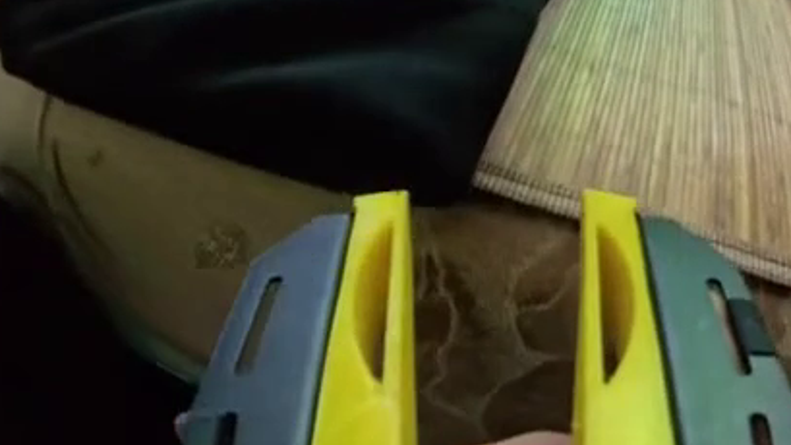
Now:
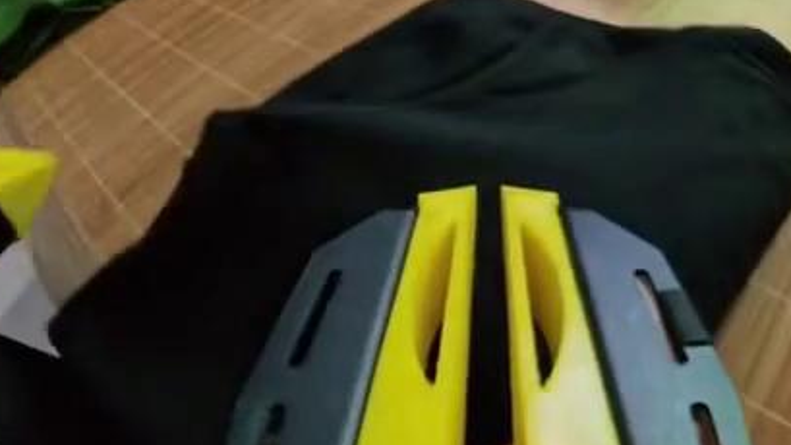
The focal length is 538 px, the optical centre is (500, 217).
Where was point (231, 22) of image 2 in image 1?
out of view
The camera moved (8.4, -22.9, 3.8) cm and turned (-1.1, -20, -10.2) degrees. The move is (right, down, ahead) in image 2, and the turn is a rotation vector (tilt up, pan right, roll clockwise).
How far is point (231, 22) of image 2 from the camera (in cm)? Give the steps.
In image 1: out of view, so can't triangulate
Depth by eye ~ 52.2 cm
